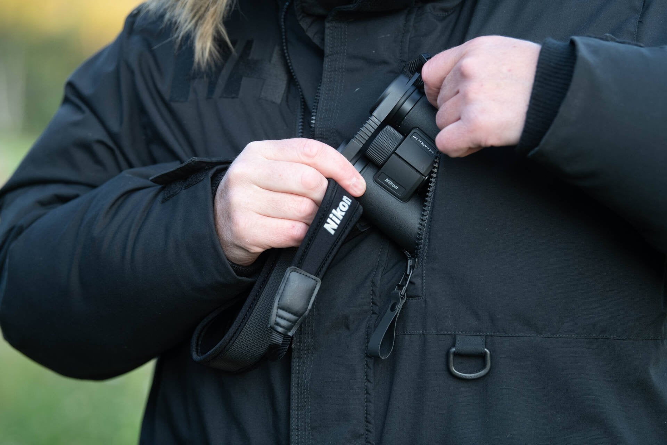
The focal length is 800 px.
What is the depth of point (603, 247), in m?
0.68
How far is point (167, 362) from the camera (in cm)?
85.5
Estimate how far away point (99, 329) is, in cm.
79.6
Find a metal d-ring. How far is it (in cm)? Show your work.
Location: (474, 373)
Opposite edges: (450, 366), (490, 365)
Span in the image = √((490 − 450)² + (366 − 365)²) = 40 px
Physical span ≈ 3.5 cm
Depth = focal length × physical span ÷ span in the image = 800 × 3.5 ÷ 40 = 70.0 cm
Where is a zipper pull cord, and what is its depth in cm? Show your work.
Location: (391, 316)
Opposite edges: (375, 356), (413, 257)
Span in the image = √((413 − 375)² + (356 − 257)²) = 106 px
Physical span ≈ 9.2 cm
Depth = focal length × physical span ÷ span in the image = 800 × 9.2 ÷ 106 = 69.4 cm
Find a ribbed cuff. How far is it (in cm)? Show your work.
Location: (547, 90)
Opposite edges: (527, 153), (563, 42)
Span in the image = √((563 − 527)² + (153 − 42)²) = 117 px
Physical span ≈ 9.0 cm
Depth = focal length × physical span ÷ span in the image = 800 × 9.0 ÷ 117 = 61.5 cm
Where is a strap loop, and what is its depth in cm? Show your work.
Location: (277, 294)
Opposite edges: (215, 367), (355, 201)
Span in the image = √((355 − 215)² + (367 − 201)²) = 217 px
Physical span ≈ 19.4 cm
Depth = focal length × physical span ÷ span in the image = 800 × 19.4 ÷ 217 = 71.5 cm
